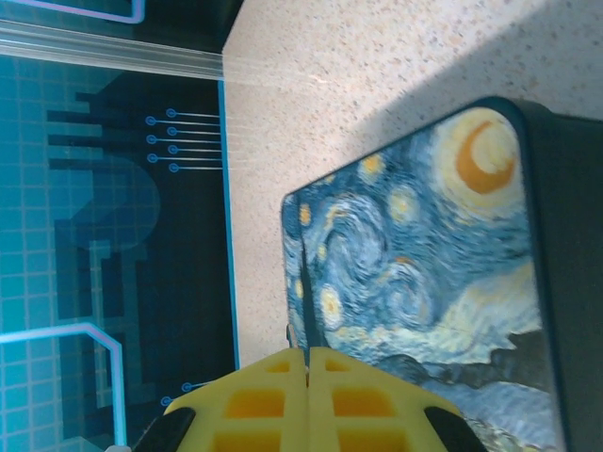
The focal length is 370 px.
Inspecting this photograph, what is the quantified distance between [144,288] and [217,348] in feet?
0.61

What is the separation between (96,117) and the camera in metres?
0.68

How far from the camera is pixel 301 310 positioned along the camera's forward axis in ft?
0.74

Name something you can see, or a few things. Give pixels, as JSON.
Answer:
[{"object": "key", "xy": [290, 334]}]

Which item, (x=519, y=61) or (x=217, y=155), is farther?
(x=217, y=155)

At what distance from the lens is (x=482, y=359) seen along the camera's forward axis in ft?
0.35

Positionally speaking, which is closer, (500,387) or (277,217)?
(500,387)

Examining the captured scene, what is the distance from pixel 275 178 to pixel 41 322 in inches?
19.42

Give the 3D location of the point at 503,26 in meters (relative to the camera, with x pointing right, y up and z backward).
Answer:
(0.097, 0.098, -0.177)

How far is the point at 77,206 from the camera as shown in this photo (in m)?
0.66

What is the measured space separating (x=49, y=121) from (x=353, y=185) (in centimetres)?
69.3

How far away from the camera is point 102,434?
65.0 cm

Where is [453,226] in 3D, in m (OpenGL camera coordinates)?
(0.047, 0.001, -0.115)

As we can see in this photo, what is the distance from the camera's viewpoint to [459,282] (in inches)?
4.49

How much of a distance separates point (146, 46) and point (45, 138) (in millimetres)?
248

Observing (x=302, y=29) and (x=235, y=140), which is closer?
(x=302, y=29)

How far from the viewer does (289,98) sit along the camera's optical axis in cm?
41.7

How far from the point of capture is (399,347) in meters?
0.14
